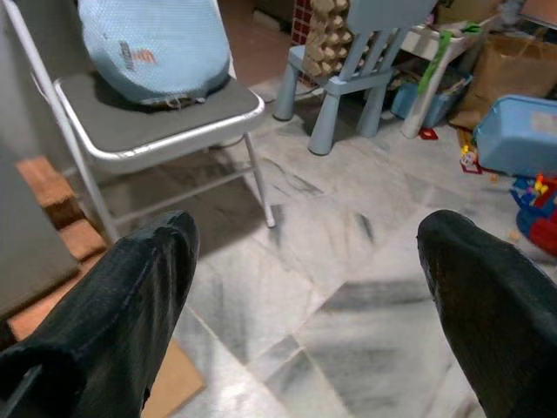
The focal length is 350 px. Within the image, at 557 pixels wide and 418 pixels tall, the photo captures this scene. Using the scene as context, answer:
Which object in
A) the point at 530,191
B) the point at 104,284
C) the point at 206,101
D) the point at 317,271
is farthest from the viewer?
the point at 530,191

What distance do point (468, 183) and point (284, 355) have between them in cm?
90.2

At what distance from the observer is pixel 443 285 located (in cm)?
8.7

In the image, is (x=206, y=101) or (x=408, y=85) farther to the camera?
(x=408, y=85)

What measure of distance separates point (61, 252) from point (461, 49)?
1.31 m

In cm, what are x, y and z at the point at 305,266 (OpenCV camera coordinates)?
(7.6, 17.0, 96.4)

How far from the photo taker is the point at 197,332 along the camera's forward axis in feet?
2.71

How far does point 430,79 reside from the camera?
1.24 m

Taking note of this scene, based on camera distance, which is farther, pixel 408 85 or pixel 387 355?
pixel 408 85

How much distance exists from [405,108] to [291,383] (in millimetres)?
1131

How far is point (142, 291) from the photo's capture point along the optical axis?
0.213 feet

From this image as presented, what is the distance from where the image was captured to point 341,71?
1109 mm

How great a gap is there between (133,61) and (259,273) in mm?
573

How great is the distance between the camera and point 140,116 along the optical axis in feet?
2.28

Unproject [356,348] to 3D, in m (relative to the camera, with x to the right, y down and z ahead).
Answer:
(0.184, 0.339, 0.830)

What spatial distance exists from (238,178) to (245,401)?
2.164ft

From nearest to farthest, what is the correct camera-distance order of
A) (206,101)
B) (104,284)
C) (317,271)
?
(104,284) < (206,101) < (317,271)

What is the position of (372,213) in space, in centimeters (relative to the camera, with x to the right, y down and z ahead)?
(29.8, 2.9, 111.4)

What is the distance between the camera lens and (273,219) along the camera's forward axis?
3.414ft

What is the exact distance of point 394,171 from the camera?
1.26 m

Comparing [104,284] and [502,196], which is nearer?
[104,284]

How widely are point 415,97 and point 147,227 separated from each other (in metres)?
1.46

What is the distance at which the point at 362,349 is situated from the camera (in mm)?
830
